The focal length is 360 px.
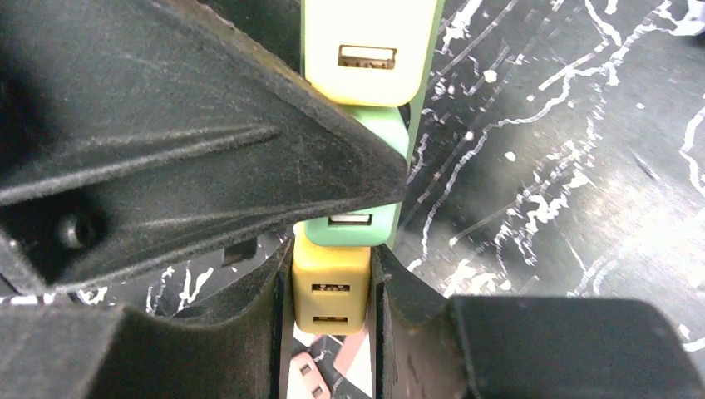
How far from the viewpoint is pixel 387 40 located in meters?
0.076

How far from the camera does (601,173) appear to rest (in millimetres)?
187

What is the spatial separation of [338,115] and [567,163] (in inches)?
6.61

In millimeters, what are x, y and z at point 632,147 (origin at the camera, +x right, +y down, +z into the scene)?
(141, -28, 180)

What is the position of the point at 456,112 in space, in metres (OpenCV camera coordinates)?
(0.063, -0.056, 0.221)

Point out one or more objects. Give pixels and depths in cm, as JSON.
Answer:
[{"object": "yellow plug", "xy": [331, 320], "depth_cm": 12.6}]

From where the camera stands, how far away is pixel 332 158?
81mm

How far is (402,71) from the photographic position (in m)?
0.079

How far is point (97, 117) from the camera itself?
0.065 metres

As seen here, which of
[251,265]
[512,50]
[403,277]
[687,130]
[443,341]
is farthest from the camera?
[251,265]

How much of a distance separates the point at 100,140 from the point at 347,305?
0.276 feet

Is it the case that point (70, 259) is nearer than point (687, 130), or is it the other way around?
point (70, 259)

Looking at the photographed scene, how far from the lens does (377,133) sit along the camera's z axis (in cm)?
8.6

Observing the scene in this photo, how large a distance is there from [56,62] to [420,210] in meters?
0.201

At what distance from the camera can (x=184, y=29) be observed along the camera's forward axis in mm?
60

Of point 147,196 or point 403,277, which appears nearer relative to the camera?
point 147,196

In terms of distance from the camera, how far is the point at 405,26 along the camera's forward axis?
2.93 inches

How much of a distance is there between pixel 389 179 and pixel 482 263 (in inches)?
6.03
